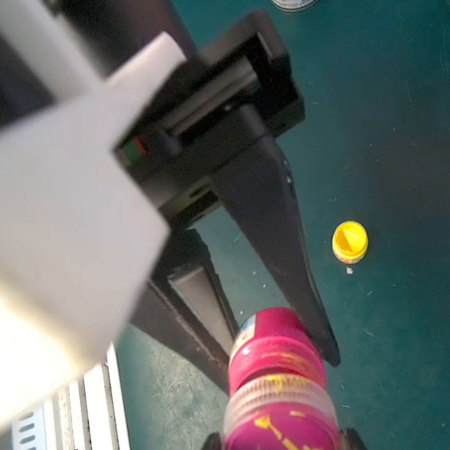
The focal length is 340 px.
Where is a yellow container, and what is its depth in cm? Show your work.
Pixel: (349, 244)
Edge pixels: (349, 221), (349, 263)
Span in the image = 263 − 221 = 42 px
Real span ≈ 3.8 cm
Distance = focal length × real span ÷ span in the image = 340 × 3.8 ÷ 42 = 30.8 cm
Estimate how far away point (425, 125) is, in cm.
36.7
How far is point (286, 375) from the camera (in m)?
0.10
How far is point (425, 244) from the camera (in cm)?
33.5
